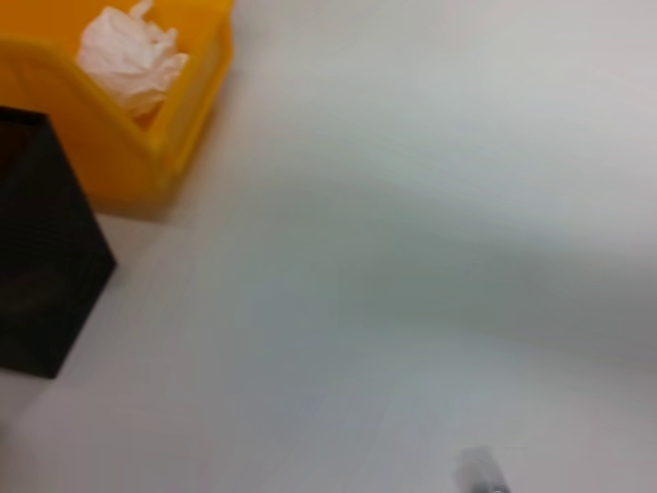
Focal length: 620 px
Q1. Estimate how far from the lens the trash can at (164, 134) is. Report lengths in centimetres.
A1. 32.5cm.

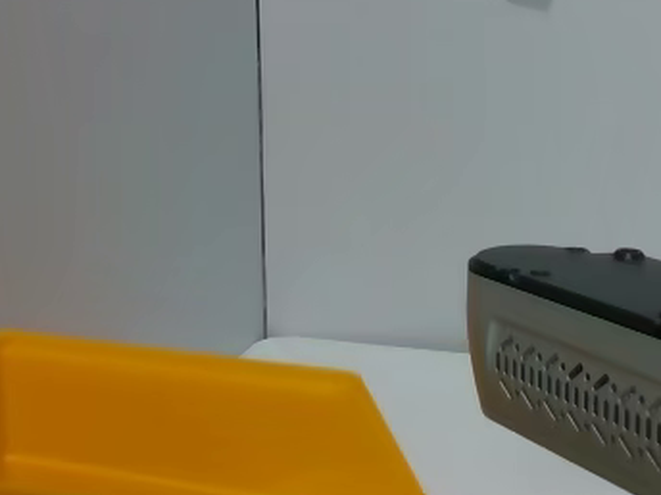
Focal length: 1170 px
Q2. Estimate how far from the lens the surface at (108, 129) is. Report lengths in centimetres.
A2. 65.7cm.

